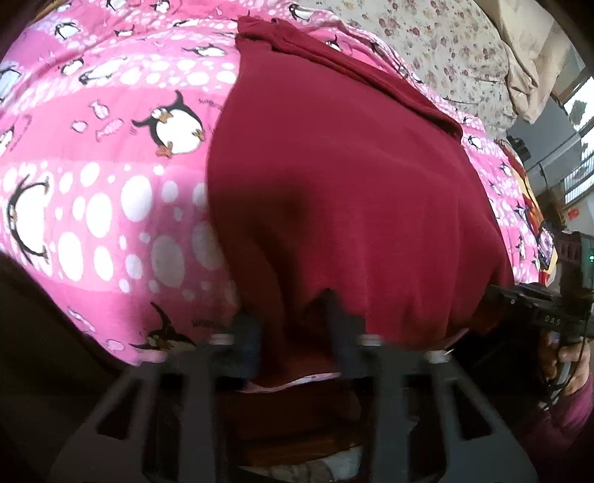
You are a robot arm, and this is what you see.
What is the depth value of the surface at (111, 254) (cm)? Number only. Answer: 8.7
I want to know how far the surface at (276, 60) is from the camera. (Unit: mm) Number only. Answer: 174
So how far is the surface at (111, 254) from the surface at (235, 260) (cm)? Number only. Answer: 6.5
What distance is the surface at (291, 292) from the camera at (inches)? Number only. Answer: 4.2
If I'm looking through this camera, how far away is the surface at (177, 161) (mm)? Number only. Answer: 108
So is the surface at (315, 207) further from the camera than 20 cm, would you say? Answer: No.
